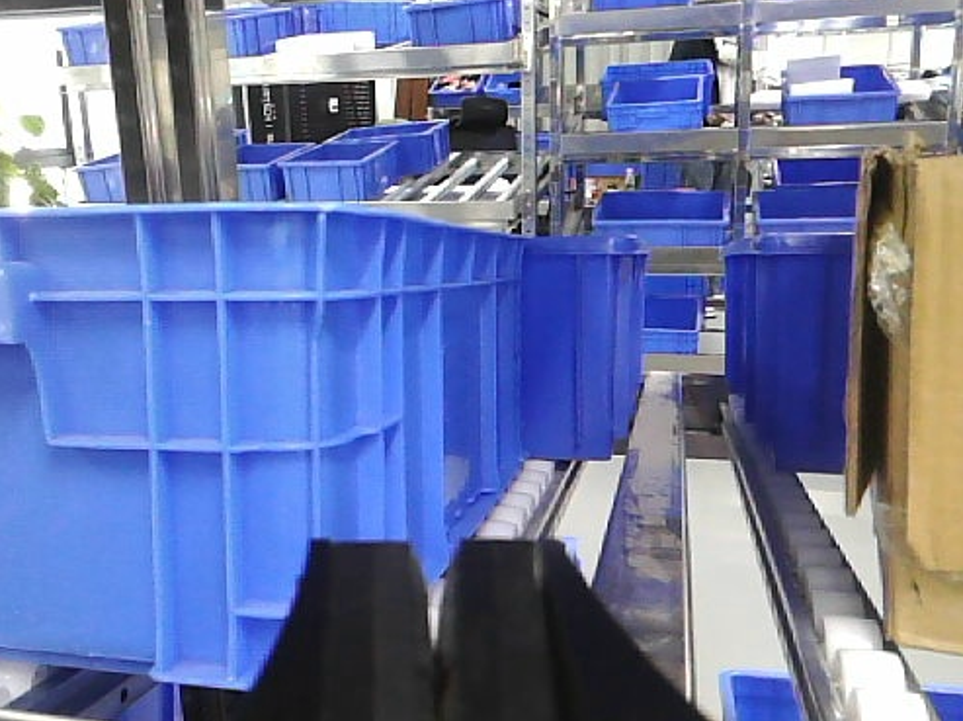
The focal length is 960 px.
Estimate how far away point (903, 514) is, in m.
0.389
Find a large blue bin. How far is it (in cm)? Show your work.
Pixel: (788, 282)
Endpoints: (789, 235), (789, 469)
Size in pixels = 469 - 235 = 234 px
Actual size ≈ 17.3 cm
Depth = focal length * actual size / size in pixels = 960 * 17.3 / 234 = 71.0 cm
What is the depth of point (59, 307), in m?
0.341
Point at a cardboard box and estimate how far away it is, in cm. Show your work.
Pixel: (952, 417)
Endpoints: (952, 157), (952, 647)
Size in pixels = 647 - 157 = 490 px
Actual size ≈ 19.6 cm
Depth = focal length * actual size / size in pixels = 960 * 19.6 / 490 = 38.4 cm
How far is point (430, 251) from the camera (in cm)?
43.7
